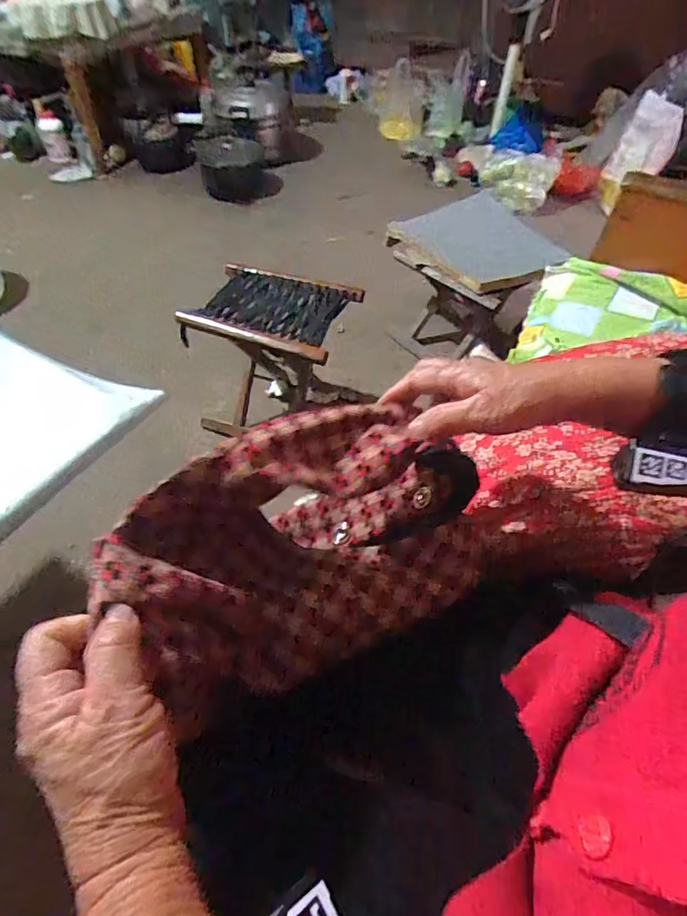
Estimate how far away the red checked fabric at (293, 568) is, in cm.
36.6
